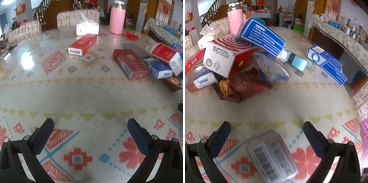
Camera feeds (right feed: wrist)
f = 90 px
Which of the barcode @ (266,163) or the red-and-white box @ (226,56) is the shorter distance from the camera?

The barcode is nearer the lens.

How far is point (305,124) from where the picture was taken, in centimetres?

Around 10.5 centimetres.

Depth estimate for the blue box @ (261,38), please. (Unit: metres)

About 0.098 metres from the camera.

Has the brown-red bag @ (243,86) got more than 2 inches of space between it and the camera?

Yes.

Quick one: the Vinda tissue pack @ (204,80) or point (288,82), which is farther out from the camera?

Point (288,82) is deeper.

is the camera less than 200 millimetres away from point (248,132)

Yes.

